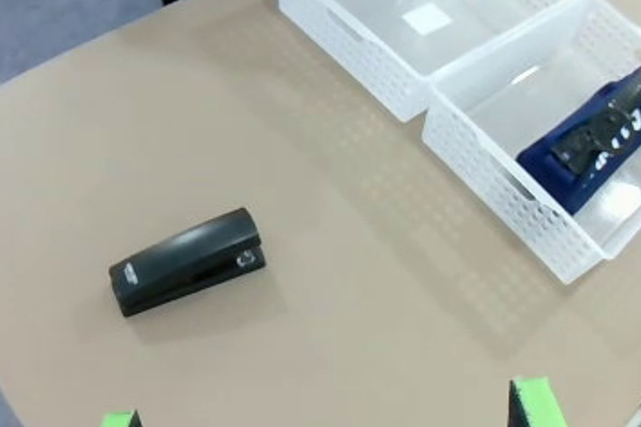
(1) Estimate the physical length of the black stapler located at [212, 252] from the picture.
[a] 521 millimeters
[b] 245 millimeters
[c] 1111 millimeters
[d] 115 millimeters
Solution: d
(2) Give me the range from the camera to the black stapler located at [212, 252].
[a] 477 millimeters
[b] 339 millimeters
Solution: a
